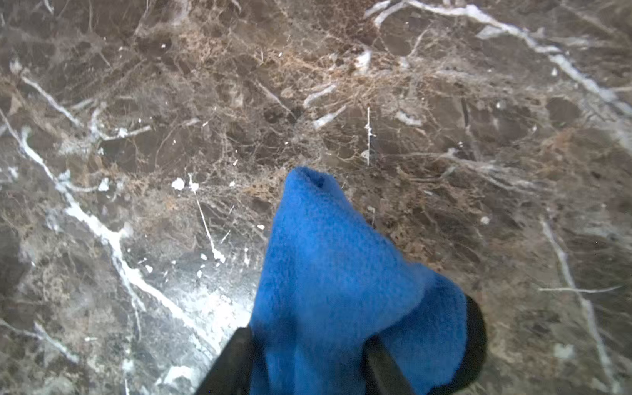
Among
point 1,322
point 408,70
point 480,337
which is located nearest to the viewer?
point 480,337

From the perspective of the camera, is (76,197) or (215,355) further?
(76,197)

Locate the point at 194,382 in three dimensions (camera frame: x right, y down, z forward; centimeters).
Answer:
(-7.7, 10.9, 16.1)

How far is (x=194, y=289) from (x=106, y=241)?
78 mm

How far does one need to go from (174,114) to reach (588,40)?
0.861 ft

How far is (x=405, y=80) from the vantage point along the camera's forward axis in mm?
164

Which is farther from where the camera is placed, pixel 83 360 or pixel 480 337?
pixel 83 360

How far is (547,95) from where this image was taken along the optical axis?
0.499 feet

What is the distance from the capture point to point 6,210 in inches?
7.81

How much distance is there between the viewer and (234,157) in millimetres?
175

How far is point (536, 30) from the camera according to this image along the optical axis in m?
0.157

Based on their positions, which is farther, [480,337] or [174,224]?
[174,224]

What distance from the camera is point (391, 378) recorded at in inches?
2.74

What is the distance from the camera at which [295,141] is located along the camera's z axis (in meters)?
0.170

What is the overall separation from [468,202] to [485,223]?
0.53 inches

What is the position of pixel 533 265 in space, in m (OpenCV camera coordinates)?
(0.115, 0.033, 0.144)

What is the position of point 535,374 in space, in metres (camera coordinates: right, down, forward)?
(0.110, 0.083, 0.138)

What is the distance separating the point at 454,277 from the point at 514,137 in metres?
0.082

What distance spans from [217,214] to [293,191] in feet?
0.301

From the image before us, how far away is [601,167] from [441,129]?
8.1 centimetres

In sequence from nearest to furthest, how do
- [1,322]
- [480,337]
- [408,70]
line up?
[480,337] < [408,70] < [1,322]

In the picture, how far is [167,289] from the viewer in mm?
171

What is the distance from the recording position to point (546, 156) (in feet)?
0.488
